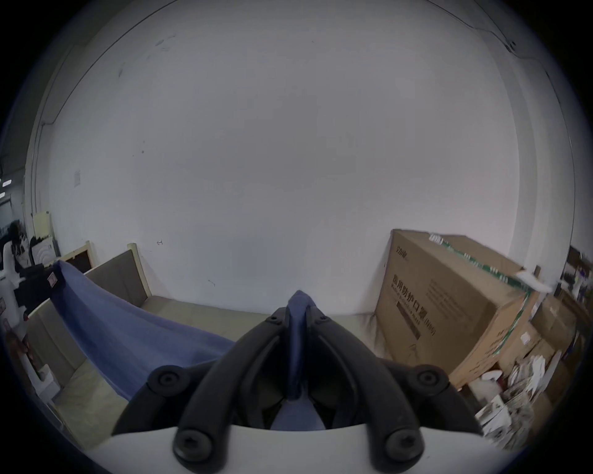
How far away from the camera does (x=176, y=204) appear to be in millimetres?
745

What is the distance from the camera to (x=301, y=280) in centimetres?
84.0

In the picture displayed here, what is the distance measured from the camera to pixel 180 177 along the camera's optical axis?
0.704 m

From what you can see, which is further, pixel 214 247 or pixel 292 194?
pixel 214 247

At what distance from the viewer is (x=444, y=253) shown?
0.474 meters

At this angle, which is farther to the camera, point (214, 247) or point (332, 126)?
point (214, 247)

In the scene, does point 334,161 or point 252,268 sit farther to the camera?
point 252,268

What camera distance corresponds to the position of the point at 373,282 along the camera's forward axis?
2.739 feet

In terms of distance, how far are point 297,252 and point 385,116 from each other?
748 millimetres

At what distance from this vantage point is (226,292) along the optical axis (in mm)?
881

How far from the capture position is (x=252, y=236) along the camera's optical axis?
0.780 metres

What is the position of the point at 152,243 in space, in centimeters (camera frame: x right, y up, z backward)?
(-86.0, -3.4, -81.6)

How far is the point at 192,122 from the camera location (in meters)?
0.623

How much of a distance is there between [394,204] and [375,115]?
411 mm

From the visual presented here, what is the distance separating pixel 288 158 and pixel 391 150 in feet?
1.496

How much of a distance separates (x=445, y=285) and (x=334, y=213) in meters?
0.514

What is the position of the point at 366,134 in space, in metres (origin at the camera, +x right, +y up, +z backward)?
(0.299, 0.440, -0.626)

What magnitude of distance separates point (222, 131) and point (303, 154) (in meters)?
0.379

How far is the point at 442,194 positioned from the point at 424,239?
306mm

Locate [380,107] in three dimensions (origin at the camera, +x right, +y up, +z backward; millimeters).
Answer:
(374, 576, -581)

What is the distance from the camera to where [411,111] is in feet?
1.863
